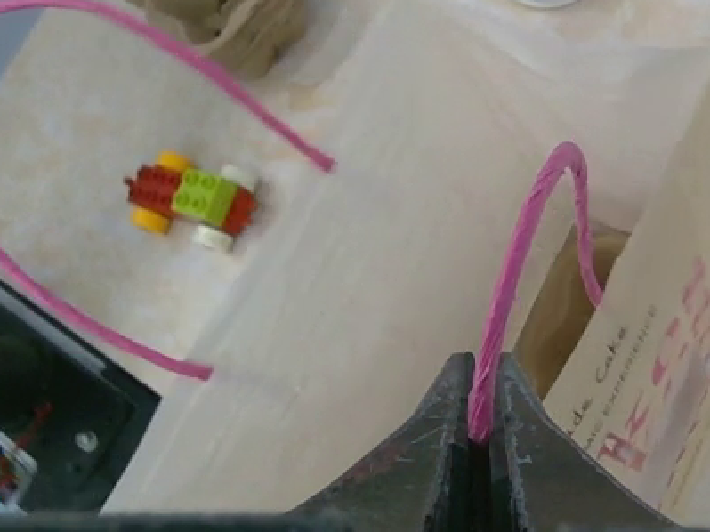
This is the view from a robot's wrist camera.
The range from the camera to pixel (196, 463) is 25 cm.
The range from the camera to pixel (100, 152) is 69 cm.
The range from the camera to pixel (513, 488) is 8 cm.
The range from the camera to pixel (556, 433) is 10 cm.
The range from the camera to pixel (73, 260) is 67 cm.
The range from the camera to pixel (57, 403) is 62 cm.
